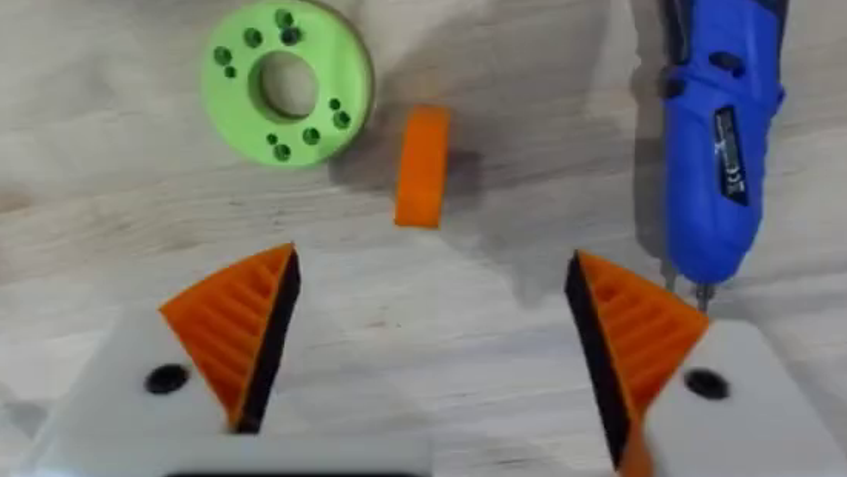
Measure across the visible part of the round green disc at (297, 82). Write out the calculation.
Actual size ≈ 9.0 cm
Endpoints: (202, 82), (371, 82)
Size in the image = 371 - 202 = 169 px
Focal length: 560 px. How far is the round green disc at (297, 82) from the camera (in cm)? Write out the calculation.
Depth = focal length * actual size / size in the image = 560 * 9.0 / 169 = 29.8 cm
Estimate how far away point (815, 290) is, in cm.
33.3
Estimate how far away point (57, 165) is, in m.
0.342
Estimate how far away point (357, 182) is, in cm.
33.1
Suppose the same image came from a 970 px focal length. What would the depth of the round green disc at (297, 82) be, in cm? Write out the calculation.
Depth = focal length * actual size / size in the image = 970 * 9.0 / 169 = 51.7 cm
